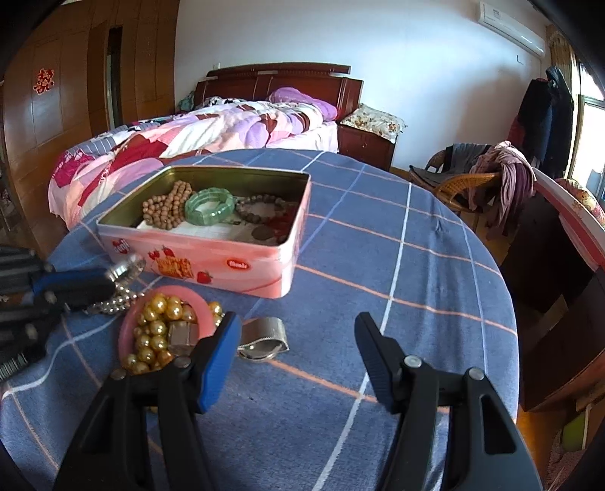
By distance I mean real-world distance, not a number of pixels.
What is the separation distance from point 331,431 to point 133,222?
0.278 metres

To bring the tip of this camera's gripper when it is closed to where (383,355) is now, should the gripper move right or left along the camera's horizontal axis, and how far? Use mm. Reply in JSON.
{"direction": "right", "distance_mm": 32}

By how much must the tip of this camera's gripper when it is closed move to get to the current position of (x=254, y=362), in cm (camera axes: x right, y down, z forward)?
(-2.6, 2.8, 0.3)

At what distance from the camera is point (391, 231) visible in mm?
254

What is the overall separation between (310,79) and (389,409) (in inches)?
96.76

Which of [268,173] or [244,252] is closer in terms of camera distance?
[244,252]

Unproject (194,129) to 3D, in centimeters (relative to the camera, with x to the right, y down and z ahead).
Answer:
(-40.3, -51.5, 76.5)

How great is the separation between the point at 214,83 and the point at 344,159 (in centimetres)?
277.3

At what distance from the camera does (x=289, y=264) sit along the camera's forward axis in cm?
16.2

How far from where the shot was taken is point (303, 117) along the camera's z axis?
133.9cm

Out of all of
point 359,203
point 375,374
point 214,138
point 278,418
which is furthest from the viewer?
point 214,138

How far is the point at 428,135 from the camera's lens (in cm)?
175.8

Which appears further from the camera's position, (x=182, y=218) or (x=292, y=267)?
(x=182, y=218)

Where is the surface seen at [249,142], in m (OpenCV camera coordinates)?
(-0.181, -0.456, 0.821)

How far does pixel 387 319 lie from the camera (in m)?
0.163

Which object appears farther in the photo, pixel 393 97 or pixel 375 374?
pixel 393 97

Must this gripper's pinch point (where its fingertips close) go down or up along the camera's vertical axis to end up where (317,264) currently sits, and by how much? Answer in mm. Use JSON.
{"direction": "up", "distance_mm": 31}

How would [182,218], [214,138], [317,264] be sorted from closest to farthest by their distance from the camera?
[317,264], [182,218], [214,138]

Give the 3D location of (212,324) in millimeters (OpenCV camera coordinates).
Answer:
(-50, 40, 129)

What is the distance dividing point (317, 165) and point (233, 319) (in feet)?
1.155

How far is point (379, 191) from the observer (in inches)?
13.02

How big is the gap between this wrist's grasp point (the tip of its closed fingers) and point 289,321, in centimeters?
3.3

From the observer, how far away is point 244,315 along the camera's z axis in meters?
0.161

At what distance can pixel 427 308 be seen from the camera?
169 millimetres

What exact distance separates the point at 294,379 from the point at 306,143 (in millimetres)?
1456

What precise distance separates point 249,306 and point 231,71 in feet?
9.769

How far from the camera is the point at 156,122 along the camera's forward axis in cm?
113.4
